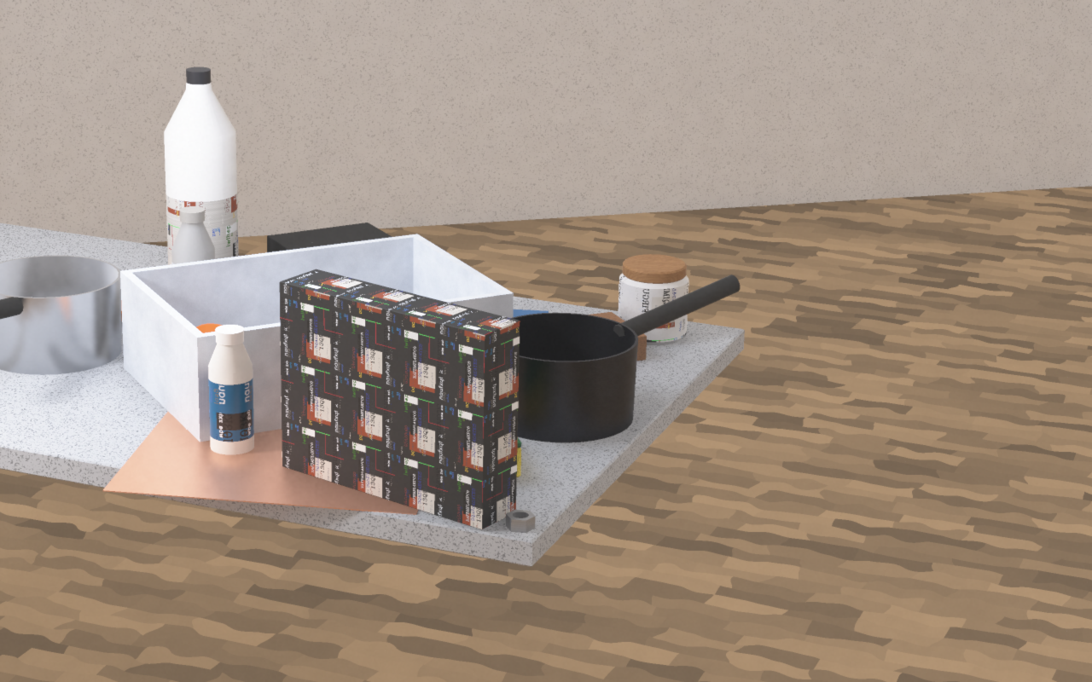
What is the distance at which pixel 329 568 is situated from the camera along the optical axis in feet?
13.30

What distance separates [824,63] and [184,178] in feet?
11.80

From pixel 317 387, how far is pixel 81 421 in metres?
0.33

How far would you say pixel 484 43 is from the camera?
5.95 metres

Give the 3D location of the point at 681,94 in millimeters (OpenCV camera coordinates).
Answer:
(354, -647, 6144)

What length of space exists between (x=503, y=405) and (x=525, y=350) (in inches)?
14.85

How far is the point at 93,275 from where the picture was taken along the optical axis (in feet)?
9.38

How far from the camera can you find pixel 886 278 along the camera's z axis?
571.8 cm

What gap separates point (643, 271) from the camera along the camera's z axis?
2.86 m

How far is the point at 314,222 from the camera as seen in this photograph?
5972 millimetres

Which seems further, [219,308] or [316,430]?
[219,308]

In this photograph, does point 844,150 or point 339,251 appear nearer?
point 339,251

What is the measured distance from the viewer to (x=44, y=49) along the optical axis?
564.0 centimetres

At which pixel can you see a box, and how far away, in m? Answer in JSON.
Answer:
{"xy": [400, 395], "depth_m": 2.358}

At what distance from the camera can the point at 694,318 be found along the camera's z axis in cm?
539.3

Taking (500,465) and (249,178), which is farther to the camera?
(249,178)

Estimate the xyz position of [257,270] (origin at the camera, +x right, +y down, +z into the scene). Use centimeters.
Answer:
(-34.4, -8.4, 279.6)

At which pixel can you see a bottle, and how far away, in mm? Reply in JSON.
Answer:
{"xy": [230, 394], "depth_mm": 2491}

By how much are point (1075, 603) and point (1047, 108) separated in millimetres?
2751
